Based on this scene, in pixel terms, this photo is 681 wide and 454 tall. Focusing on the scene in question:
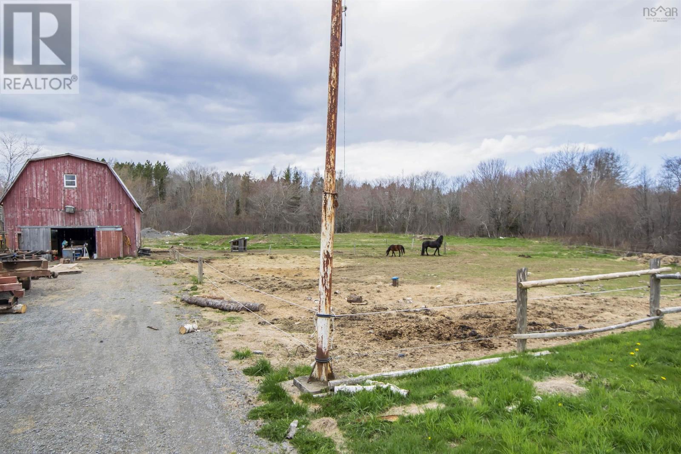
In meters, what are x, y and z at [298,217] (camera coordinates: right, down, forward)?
(-7.40, -1.71, 65.81)

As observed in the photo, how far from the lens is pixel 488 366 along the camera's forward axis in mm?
5152

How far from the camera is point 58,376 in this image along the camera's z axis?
554cm

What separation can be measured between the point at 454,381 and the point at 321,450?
2.02 m

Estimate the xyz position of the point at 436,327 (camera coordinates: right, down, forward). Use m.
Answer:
(2.15, 2.25, 8.39)

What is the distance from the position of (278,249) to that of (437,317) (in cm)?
2463

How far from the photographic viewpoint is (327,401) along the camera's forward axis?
173 inches

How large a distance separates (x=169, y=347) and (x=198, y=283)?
24.2 ft

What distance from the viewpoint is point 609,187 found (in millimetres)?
48156

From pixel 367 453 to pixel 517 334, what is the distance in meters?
3.70

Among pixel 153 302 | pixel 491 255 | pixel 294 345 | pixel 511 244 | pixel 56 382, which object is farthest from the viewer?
pixel 511 244

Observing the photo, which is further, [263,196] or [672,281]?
[263,196]

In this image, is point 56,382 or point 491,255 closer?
point 56,382

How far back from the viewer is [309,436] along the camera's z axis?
3.71 metres

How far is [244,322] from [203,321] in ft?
3.19

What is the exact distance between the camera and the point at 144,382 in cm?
529

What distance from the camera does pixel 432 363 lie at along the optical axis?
20.3ft

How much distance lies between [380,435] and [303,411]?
3.26 feet

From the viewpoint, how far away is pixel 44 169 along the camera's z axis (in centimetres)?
2389

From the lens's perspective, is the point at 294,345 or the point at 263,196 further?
the point at 263,196

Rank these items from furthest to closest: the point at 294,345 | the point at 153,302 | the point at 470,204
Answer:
the point at 470,204
the point at 153,302
the point at 294,345

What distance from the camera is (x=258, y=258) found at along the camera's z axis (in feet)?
82.3

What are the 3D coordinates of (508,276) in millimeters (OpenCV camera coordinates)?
(7492, 2216, 16766)
